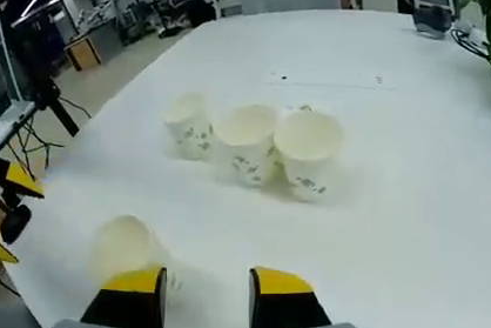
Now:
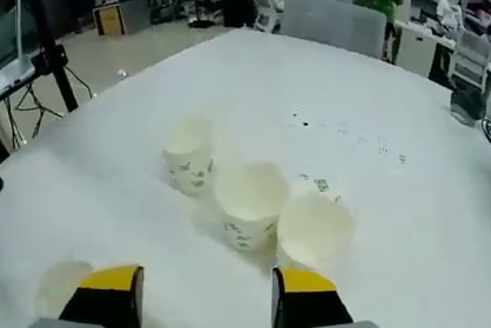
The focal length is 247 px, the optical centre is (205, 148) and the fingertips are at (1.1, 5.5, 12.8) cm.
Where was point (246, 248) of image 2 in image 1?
[259, 182]
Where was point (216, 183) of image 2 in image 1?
[218, 132]
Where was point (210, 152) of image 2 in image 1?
[207, 115]
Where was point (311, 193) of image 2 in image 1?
[296, 113]
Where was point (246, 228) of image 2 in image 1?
[251, 156]
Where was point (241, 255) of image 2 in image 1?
[256, 190]
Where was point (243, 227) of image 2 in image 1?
[249, 155]
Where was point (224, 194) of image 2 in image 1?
[226, 135]
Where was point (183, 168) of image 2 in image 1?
[188, 134]
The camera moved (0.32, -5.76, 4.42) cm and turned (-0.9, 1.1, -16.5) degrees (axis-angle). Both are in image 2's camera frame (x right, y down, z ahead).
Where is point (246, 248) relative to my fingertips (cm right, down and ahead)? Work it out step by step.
Match in image 1: (259, 182)
Lens distortion: too large to triangulate
Depth by eye ~ 25.9 cm
Right of the camera ~ 4.5 cm
Down from the camera ~ 11.3 cm
Offset = (right, down, depth) - fingertips = (4.5, 11.3, 25.9) - (1.1, 5.5, 12.8) = (3.4, 5.8, 13.1) cm
Between the fingers? no
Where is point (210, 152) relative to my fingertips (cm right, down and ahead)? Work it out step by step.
Match in image 1: (207, 115)
Lens distortion: small
With the camera's turn undone = (207, 115) rotated by (0.9, -1.1, 16.5) degrees = (212, 112)
Shift in y = 112 - 152 = -40 px
Pixels from centre = 112 - 148 = -36 px
Depth = (focal length * move down - pixels from centre * move ahead) / shift = (247 * (-5.76) - (-36) * 4.42) / (-40) = (-1422.72 - (-159.12)) / (-40) = -1263.6 / (-40) = 31.6 cm
Right of the camera = (x - centre x) * depth / focal length = (210 - 205) * 31.6 / 247 = 0.6 cm
Down from the camera = (y - centre y) * depth / focal length = (152 - 148) * 31.6 / 247 = 0.5 cm
Offset = (right, down, depth) - fingertips = (0.6, 0.5, 31.6) - (1.1, 5.5, 12.8) = (-0.5, -5.0, 18.8) cm
Between the fingers? no
